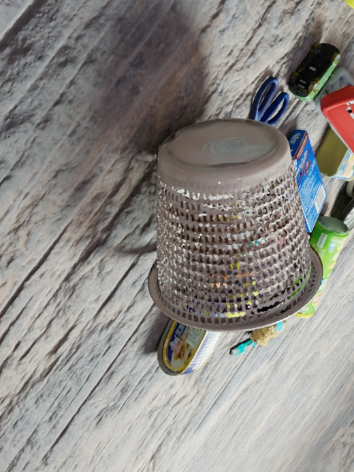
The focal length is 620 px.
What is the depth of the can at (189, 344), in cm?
98.5
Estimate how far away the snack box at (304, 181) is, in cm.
101.4
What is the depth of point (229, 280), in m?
1.048
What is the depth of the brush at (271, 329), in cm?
123.2
